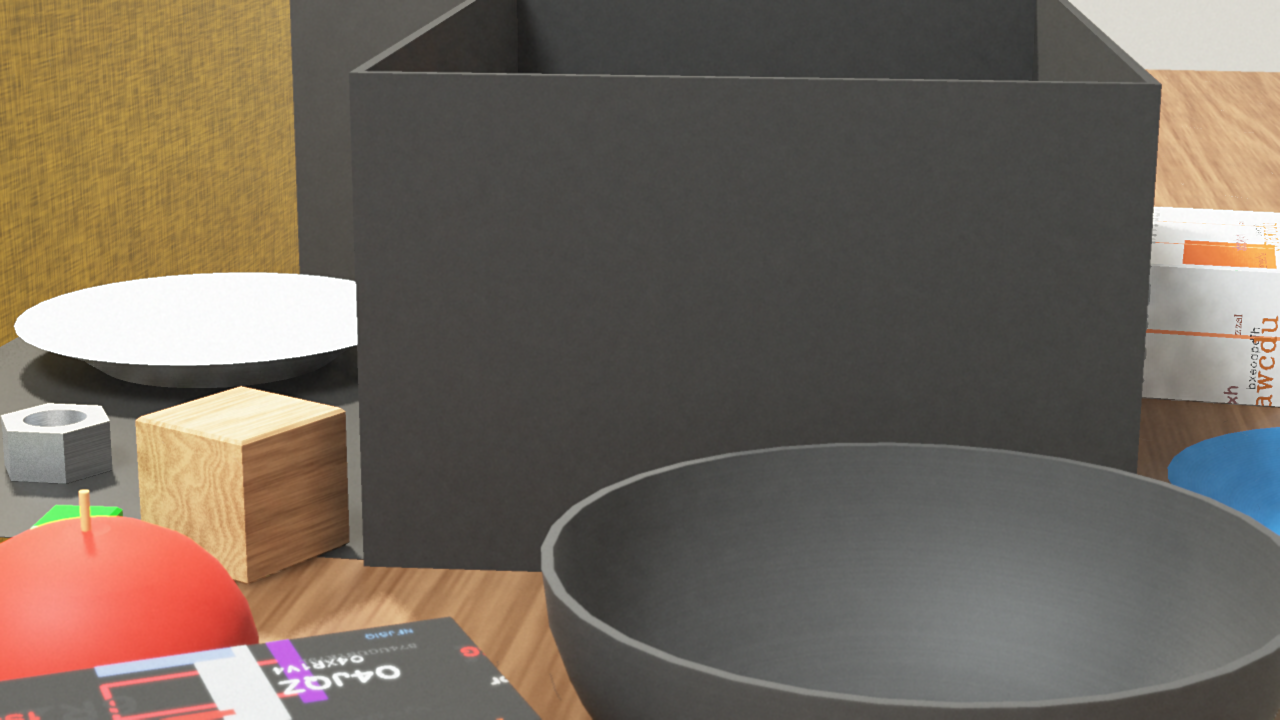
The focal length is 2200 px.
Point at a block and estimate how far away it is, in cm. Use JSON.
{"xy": [247, 478], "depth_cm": 72.8}
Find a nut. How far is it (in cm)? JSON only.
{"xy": [56, 443], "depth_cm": 83.8}
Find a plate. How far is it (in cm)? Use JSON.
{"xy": [200, 328], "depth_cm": 106.5}
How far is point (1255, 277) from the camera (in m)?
0.941
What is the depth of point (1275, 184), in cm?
148.3
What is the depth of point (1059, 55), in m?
0.950
